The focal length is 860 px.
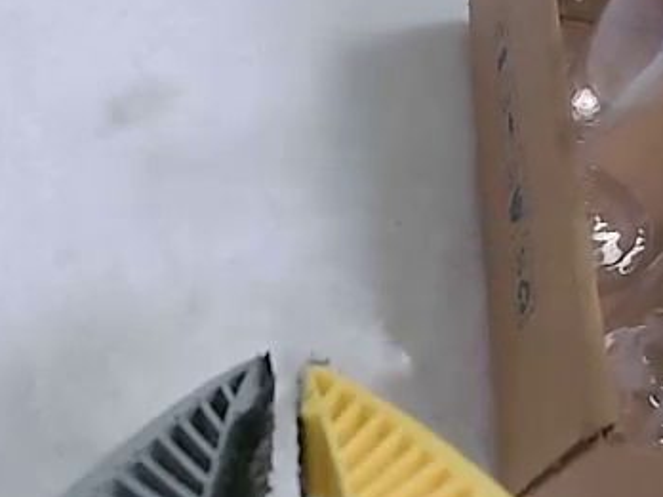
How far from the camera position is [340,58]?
0.270 meters

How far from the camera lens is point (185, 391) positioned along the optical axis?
19.6cm

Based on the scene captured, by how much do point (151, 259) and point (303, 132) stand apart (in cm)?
6.2

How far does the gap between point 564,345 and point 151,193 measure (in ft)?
0.389

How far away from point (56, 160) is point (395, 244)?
94mm

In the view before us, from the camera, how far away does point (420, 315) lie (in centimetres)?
21.6

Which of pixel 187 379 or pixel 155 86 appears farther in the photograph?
pixel 155 86

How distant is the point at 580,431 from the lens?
0.494ft

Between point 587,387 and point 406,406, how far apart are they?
6.1 centimetres

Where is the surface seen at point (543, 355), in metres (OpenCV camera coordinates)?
(0.043, 0.021, 0.172)

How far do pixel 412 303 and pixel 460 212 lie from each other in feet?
0.114

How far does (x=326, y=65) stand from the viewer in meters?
0.267

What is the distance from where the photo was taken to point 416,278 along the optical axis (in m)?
0.222

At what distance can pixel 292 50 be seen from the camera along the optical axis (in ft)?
0.885

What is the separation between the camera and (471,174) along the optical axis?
247 millimetres

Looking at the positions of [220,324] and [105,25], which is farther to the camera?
[105,25]

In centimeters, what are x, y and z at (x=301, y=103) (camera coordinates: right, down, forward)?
(-0.9, -4.3, 25.6)

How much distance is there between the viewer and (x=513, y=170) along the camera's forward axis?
209 mm

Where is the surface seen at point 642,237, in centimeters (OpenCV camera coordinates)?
(8.5, -0.3, 23.4)

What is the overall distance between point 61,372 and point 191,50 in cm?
11.4
